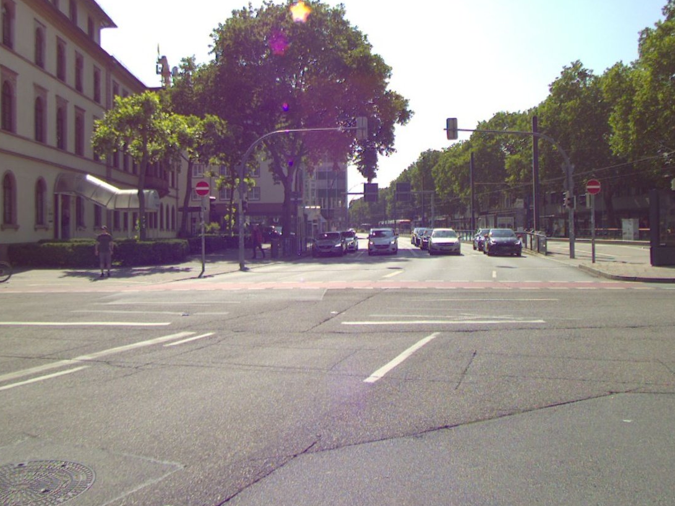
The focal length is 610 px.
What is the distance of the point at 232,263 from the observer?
28155 millimetres

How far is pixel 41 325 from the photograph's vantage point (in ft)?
32.2

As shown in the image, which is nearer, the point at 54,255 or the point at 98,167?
the point at 54,255

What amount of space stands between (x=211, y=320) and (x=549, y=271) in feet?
48.1

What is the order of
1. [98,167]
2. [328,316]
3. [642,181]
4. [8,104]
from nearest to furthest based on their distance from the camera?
[328,316]
[8,104]
[98,167]
[642,181]

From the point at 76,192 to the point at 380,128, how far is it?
24.1m

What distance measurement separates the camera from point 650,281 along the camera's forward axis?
17.7 meters

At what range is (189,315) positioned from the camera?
1092cm

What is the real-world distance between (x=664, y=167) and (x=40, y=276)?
198 feet

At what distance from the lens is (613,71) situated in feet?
184

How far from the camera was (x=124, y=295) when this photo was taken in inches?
589

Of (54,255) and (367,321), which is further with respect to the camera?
(54,255)

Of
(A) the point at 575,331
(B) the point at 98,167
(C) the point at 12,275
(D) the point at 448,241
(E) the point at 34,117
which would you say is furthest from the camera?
(B) the point at 98,167

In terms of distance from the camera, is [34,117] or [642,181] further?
[642,181]

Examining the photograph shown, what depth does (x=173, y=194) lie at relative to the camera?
203 ft

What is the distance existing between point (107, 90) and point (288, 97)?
12546mm

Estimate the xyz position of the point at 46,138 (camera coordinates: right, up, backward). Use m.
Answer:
(-15.41, 5.79, -31.19)

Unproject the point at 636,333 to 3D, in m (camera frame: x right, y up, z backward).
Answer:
(3.90, -1.01, -8.44)

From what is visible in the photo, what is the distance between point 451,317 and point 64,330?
6081 mm

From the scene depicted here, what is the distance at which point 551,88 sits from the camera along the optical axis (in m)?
73.7

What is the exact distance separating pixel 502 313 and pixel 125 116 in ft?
73.3

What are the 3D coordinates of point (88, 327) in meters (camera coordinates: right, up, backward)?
(-3.96, -1.14, -9.52)

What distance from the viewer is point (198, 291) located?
50.5ft
